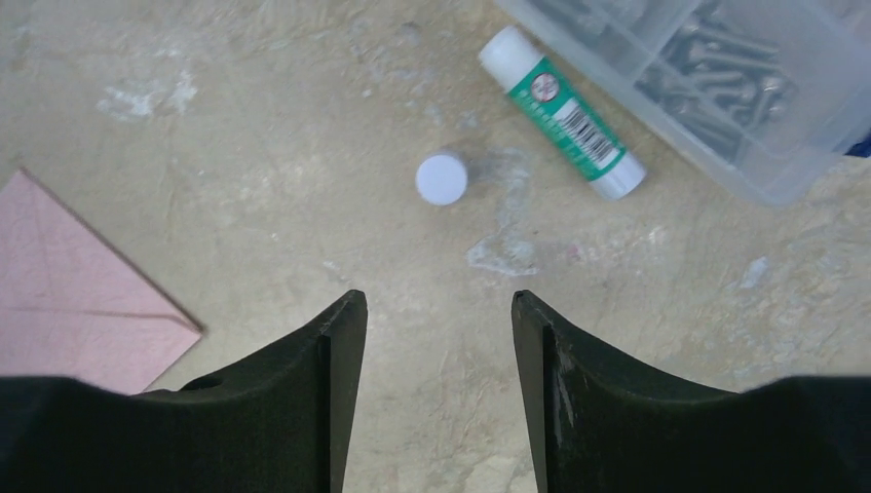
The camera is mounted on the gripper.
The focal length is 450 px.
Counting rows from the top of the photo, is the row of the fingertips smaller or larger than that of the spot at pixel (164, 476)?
Smaller.
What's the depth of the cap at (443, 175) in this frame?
Approximately 171 mm.
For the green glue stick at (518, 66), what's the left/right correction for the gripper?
Right by 29 mm.
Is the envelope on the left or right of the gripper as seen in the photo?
Left.
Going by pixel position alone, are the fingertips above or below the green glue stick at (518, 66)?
Below.
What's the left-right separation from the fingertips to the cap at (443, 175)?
Right by 2 mm.
